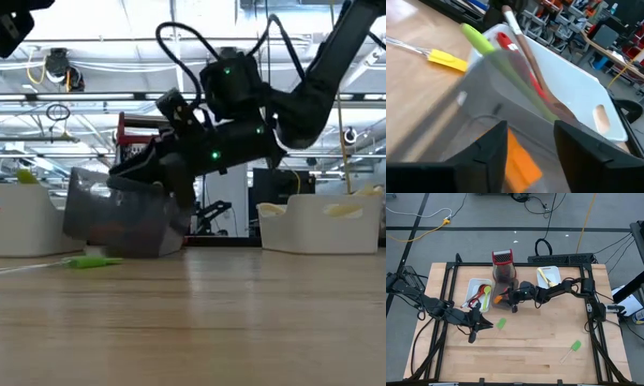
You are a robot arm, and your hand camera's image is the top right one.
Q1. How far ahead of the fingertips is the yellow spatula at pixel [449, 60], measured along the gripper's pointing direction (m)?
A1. 0.168

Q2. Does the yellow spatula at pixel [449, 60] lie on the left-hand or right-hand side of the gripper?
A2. left

